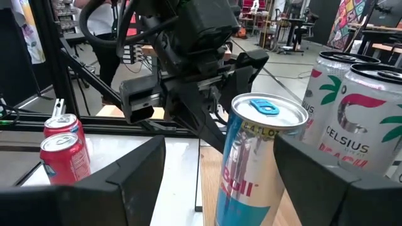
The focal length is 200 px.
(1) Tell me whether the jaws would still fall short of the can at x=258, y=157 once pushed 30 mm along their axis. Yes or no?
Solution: no
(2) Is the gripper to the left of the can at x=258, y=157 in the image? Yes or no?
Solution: yes
